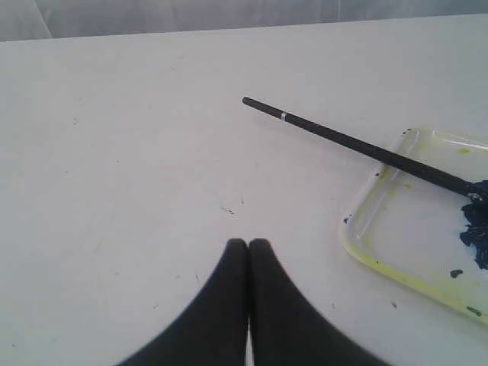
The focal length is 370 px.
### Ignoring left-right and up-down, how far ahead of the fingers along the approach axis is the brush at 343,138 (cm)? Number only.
24.3

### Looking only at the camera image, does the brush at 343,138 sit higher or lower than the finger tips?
higher

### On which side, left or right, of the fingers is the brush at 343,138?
right

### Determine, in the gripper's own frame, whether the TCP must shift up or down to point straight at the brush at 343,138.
down

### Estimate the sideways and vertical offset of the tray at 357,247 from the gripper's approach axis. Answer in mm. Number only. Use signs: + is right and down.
[+86, +87]

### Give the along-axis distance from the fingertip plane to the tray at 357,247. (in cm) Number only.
14.6

